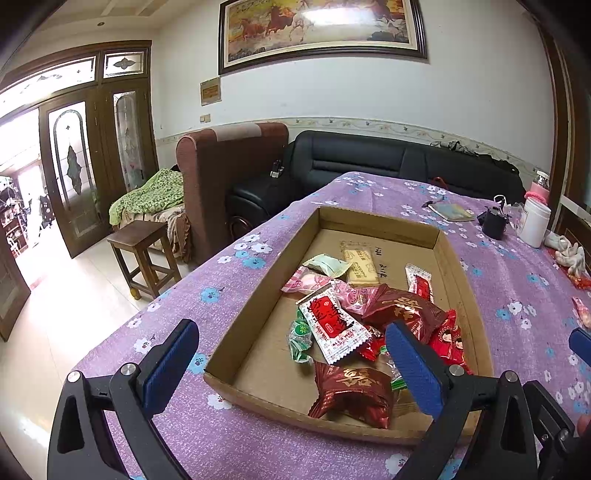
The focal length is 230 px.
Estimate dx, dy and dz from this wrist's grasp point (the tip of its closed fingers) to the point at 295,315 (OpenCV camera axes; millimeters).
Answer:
(3, 24, 83)

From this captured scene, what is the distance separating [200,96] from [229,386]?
2.741m

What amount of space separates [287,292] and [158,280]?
151.0cm

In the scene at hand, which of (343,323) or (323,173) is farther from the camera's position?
(323,173)

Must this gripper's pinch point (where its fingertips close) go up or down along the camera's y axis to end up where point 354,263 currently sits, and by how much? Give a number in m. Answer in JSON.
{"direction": "up", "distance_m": 0.024}

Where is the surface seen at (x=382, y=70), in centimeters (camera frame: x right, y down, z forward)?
(67.6, -137.0, 116.8)

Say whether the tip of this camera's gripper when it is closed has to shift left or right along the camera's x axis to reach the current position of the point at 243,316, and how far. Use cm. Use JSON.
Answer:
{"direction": "left", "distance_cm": 3.8}

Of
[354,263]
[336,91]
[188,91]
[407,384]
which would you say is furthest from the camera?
[188,91]

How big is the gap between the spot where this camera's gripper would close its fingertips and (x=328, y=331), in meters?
0.061

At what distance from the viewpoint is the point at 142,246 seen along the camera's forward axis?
0.990 metres

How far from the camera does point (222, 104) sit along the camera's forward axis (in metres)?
1.877

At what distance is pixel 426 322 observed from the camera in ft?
0.494

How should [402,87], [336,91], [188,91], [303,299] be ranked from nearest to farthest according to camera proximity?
[303,299]
[402,87]
[336,91]
[188,91]

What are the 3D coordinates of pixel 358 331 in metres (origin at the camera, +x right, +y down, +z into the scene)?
(0.051, 0.059, 0.163)

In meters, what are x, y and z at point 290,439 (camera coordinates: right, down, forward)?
(-0.001, 0.124, 0.115)

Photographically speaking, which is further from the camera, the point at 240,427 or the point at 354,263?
the point at 354,263

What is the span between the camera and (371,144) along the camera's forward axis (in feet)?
4.418

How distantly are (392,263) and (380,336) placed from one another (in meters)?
0.133

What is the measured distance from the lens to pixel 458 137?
1.156 m

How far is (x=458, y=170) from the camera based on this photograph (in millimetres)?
1120

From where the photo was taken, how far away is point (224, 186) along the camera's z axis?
50.96 inches

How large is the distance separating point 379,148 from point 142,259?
1.585 m

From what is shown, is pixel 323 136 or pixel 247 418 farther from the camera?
pixel 323 136

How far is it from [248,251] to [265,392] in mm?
191

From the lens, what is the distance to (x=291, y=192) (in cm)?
145.3

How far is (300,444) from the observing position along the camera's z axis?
0.112 metres

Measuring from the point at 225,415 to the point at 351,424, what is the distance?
0.089 metres
